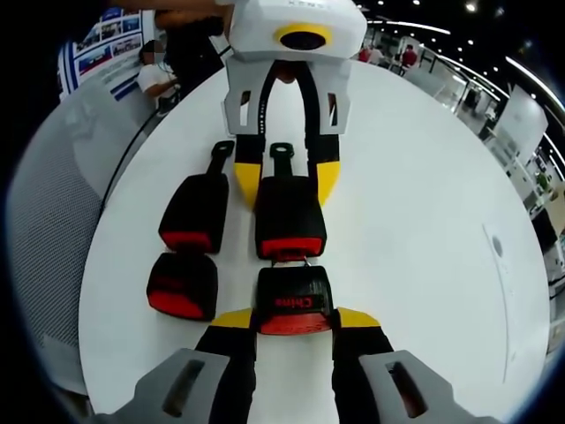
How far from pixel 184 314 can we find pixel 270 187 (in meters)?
0.120

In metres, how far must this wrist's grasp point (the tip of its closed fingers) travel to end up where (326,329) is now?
0.032

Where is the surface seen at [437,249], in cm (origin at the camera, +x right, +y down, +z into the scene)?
(17.0, 3.4, 16.3)

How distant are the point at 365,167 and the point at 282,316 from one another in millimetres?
205

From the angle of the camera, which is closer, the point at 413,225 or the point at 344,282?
the point at 344,282

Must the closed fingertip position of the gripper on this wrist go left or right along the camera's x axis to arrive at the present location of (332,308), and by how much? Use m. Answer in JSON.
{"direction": "right", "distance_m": 0.023}

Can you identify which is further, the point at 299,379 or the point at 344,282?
the point at 344,282

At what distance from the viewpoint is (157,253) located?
14.4 centimetres

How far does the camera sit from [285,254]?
0.454 feet

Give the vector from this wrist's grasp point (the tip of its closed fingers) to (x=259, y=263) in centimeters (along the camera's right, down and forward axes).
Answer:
(-2.7, -2.6, 2.3)

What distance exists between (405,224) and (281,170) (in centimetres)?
14.7

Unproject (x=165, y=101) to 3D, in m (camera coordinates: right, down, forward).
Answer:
(-1.111, -1.066, 1.162)

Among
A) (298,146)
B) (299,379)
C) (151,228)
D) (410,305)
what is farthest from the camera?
(298,146)

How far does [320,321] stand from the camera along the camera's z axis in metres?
0.100

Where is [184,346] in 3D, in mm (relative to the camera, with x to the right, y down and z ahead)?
(-81, 99, 104)

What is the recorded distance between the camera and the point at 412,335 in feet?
0.378

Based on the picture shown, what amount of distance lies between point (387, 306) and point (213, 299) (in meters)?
0.139

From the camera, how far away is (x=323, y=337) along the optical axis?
118 millimetres

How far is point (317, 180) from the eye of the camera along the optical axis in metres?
0.156

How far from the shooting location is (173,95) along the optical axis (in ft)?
3.663

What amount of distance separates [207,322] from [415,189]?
27.9 centimetres

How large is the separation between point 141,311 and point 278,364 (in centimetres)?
12.5

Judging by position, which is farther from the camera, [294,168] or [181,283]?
[294,168]

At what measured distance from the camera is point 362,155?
0.236m

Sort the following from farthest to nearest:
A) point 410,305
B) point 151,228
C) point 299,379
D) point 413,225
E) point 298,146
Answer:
point 298,146 > point 413,225 > point 151,228 > point 410,305 > point 299,379

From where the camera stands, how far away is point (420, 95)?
23.45 inches

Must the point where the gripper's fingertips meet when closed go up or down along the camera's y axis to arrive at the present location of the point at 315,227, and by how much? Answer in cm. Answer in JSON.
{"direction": "up", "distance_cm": 5.6}
